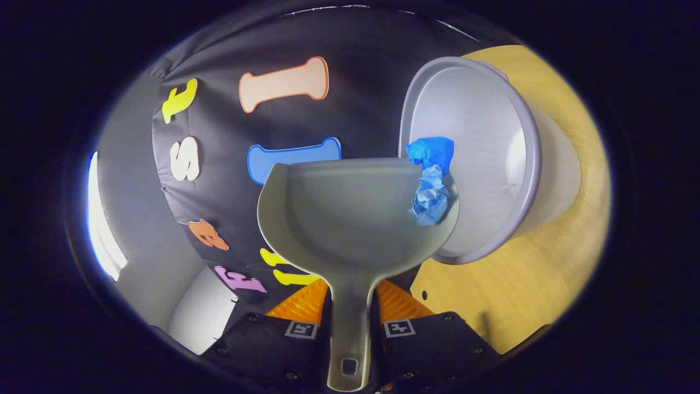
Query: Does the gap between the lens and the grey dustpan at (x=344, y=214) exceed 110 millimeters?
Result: yes
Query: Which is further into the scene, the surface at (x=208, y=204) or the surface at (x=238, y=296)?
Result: the surface at (x=238, y=296)
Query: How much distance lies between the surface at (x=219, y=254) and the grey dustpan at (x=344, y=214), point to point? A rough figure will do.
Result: about 912 millimeters
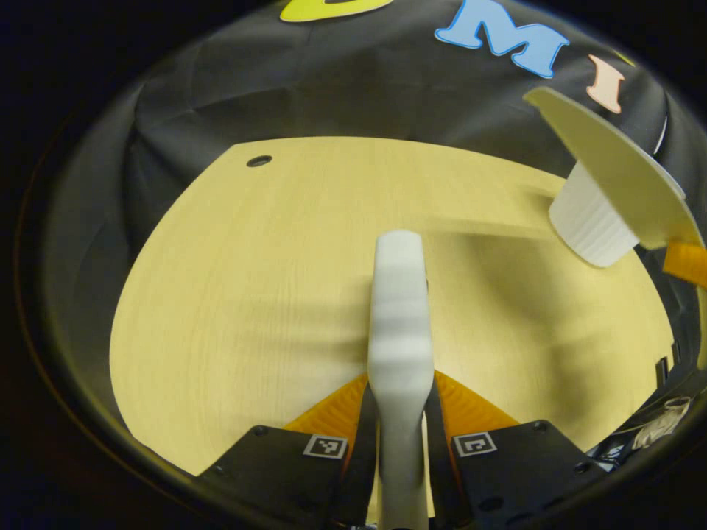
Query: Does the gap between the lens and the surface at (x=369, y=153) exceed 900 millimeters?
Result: no
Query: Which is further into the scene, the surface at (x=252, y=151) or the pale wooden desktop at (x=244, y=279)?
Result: the surface at (x=252, y=151)
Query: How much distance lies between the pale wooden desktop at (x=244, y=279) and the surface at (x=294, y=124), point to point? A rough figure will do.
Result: about 494 millimeters
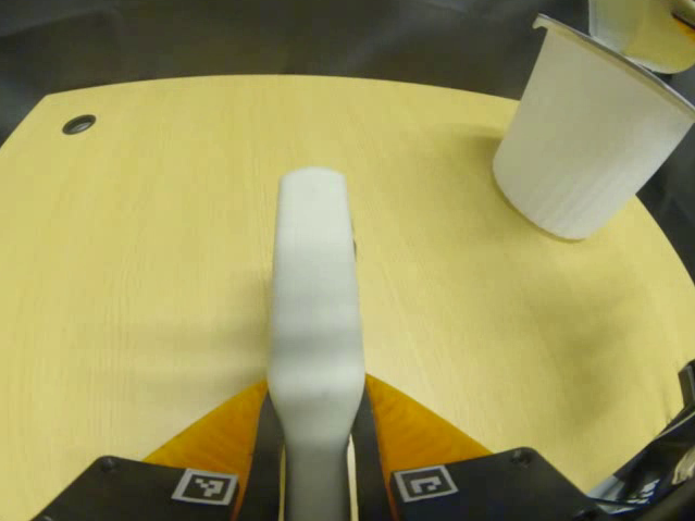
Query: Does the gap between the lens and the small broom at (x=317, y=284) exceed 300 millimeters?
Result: no
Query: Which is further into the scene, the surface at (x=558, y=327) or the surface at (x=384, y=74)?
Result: the surface at (x=384, y=74)
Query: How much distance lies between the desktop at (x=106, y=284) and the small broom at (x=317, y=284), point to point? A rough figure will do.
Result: about 237 millimeters
